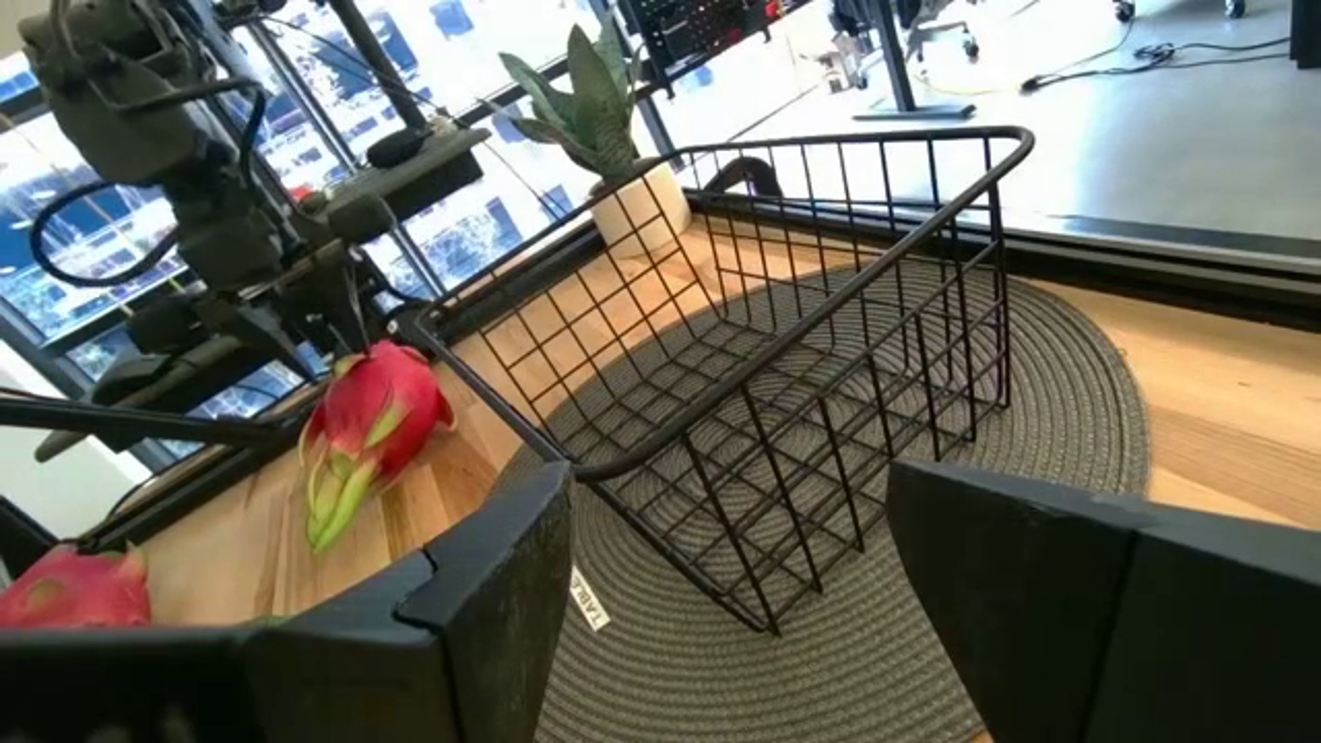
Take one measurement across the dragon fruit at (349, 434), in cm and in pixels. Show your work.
Actual size ≈ 8.0 cm
Edge pixels: (320, 404), (393, 480)
Apparent size = √((393 - 320)² + (480 - 404)²) = 105 px
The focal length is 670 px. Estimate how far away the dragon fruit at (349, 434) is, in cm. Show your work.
Depth = focal length · actual size / apparent size = 670 · 8.0 / 105 = 51.0 cm
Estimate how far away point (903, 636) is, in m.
0.252
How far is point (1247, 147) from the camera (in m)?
2.040
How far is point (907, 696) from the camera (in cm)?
23.4
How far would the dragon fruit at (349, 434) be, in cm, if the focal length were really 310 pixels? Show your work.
Depth = focal length · actual size / apparent size = 310 · 8.0 / 105 = 23.6 cm
